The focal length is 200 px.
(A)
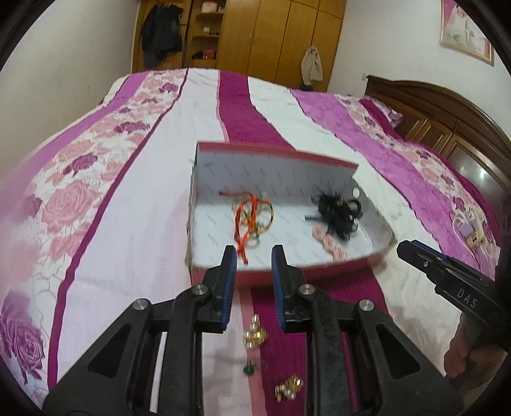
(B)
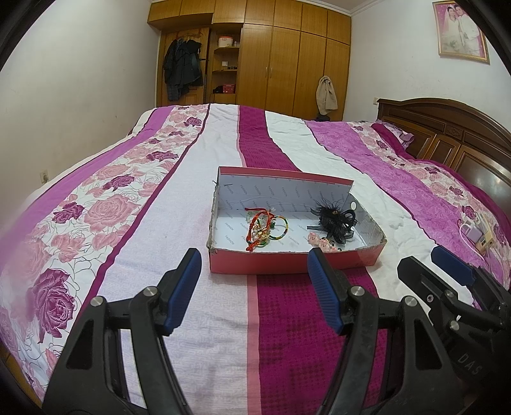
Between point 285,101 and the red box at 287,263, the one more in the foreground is the red box at 287,263.
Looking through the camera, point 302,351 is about 16 cm away.
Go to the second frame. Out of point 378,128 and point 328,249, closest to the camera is point 328,249.
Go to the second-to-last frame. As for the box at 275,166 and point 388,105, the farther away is point 388,105.
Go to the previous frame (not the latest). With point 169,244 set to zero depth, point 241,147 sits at 5 cm.
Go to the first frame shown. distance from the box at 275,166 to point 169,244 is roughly 19 cm
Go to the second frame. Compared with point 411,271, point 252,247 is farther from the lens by 20 cm.
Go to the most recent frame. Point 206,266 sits 25 cm from the camera.
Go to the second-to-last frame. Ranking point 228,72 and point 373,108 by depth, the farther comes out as point 373,108.
